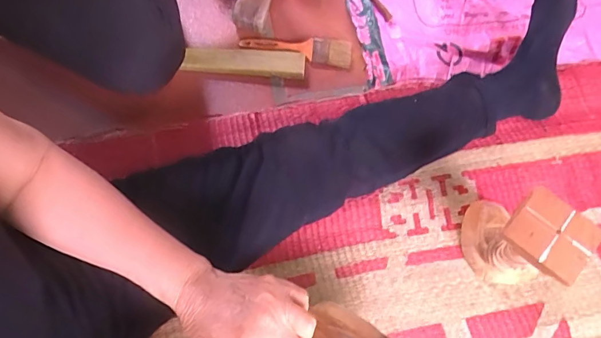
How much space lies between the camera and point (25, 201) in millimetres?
369

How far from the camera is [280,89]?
0.67 m

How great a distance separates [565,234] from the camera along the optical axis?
421 mm

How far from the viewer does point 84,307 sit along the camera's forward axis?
40.3 cm

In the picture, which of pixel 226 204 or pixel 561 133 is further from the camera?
pixel 561 133

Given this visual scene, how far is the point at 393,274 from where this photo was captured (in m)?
0.57

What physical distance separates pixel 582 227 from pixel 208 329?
36.9 centimetres

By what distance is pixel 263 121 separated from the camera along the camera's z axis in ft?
2.11

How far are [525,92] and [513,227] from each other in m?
0.26

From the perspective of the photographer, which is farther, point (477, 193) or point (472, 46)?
point (472, 46)

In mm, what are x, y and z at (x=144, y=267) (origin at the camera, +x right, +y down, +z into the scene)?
(-139, 88, 380)

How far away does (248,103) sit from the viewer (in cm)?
65.6

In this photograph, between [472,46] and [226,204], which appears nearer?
[226,204]

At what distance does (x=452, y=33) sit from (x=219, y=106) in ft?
1.29

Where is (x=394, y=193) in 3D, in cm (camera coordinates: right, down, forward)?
(13.3, 3.5, 60.6)

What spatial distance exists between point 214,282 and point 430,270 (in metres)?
0.32

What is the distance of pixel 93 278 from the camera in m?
0.43

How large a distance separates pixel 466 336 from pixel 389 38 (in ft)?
1.49

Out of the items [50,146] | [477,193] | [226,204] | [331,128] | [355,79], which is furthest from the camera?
[355,79]

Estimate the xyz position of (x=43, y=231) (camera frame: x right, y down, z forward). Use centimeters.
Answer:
(-22.9, 5.6, 37.9)

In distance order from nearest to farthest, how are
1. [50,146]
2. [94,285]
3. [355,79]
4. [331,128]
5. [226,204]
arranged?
[50,146], [94,285], [226,204], [331,128], [355,79]

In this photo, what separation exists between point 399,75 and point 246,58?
24.0 cm

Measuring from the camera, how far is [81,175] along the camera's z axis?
39.1 cm
